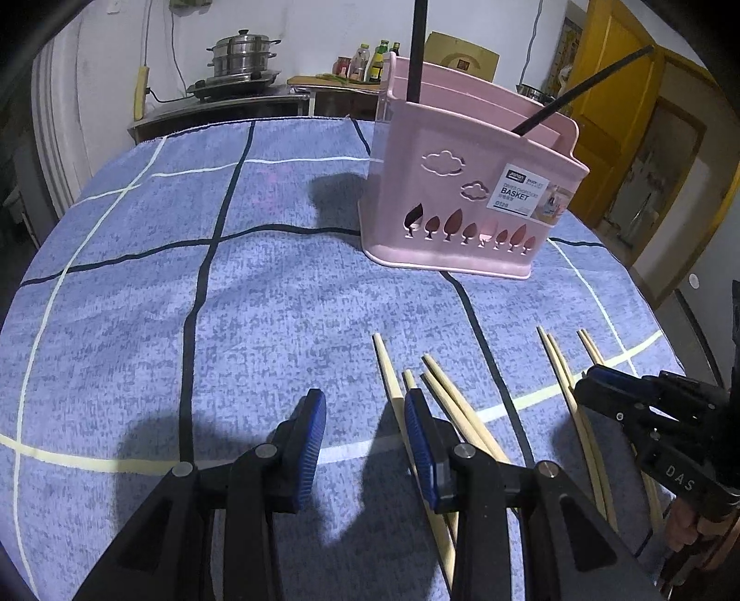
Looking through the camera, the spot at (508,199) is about 15.4 cm away.
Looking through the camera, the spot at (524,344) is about 16.6 cm away.
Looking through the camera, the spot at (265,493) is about 6.2 cm away.
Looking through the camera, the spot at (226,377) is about 12.2 cm away.
